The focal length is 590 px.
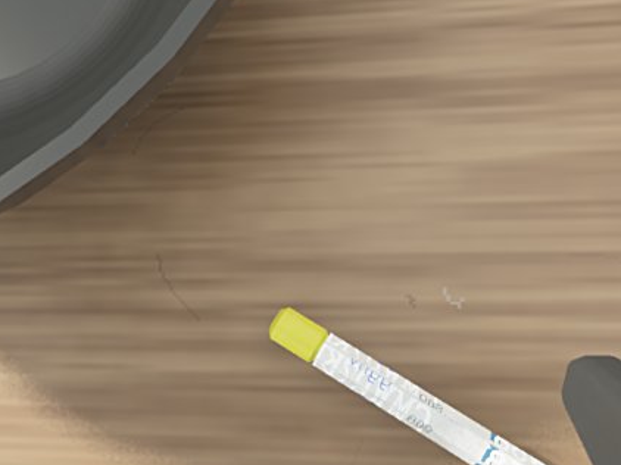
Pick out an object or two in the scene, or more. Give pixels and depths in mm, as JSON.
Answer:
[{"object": "pencil", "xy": [424, 412], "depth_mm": 117}]

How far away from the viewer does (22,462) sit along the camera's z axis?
5.13 inches

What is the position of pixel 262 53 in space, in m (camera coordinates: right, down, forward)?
(-0.011, -0.043, 0.140)

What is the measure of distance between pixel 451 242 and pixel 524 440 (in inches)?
1.67

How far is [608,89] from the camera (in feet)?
0.427

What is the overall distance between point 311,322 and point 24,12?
0.105 m

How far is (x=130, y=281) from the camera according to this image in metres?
0.134

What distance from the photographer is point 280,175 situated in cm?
13.5

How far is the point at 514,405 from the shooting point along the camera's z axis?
0.122 meters

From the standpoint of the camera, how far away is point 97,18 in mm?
141

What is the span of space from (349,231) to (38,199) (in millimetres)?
75

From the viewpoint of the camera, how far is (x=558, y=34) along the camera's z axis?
0.133 meters

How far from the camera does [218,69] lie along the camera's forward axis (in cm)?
14.0

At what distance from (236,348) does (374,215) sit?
0.042 meters

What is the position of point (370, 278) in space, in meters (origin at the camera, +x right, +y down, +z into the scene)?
(0.013, 0.010, 0.129)
